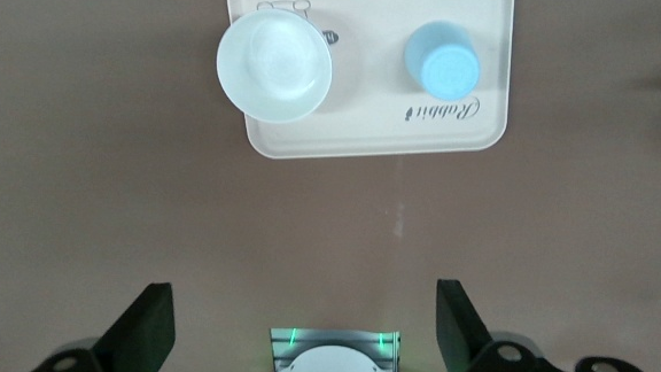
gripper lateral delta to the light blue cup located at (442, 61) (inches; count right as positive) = 4.2
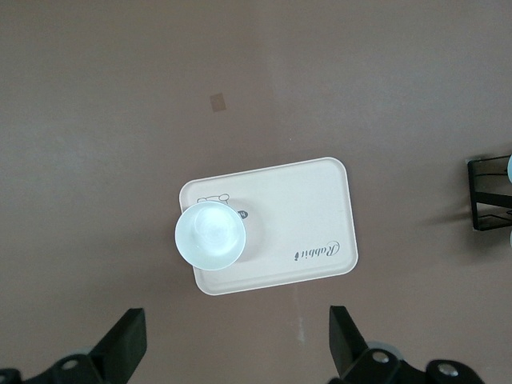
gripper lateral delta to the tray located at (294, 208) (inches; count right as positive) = 2.9
